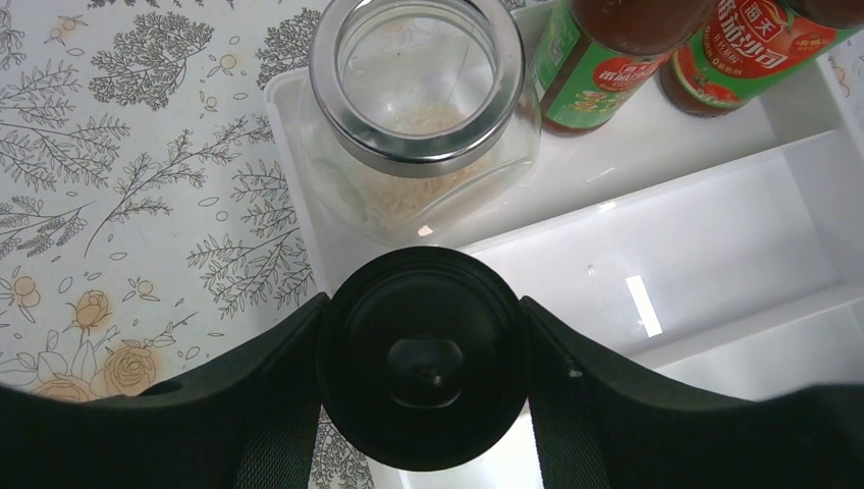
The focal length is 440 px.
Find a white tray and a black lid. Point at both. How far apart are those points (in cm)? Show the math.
White tray: pixel (676, 233), depth: about 24.1 cm
Black lid: pixel (424, 376), depth: about 11.3 cm
Difference across the image: about 14.2 cm
Depth difference = 24.1 - 11.3 = 12.8 cm
Straight-line distance = sqrt(difference across the image^2 + depth difference^2) = sqrt(14.2^2 + 12.8^2) = 19.1 cm
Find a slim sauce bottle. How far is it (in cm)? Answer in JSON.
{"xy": [610, 40], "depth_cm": 16.2}
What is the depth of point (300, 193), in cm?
24.1
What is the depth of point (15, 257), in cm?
23.4
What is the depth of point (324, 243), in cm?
23.7
